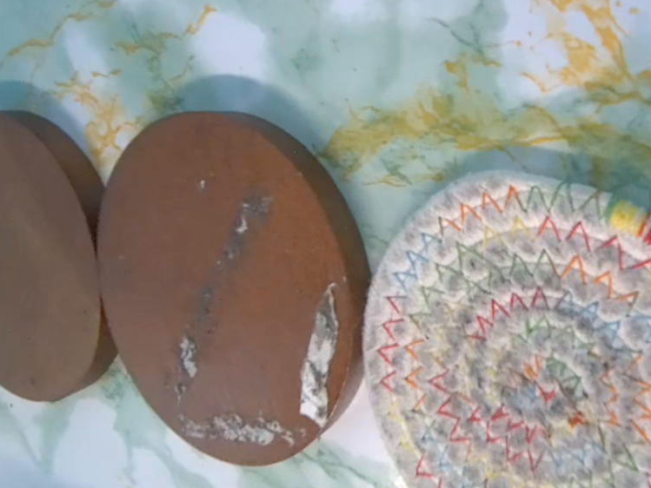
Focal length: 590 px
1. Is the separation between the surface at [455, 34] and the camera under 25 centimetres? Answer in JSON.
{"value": true}
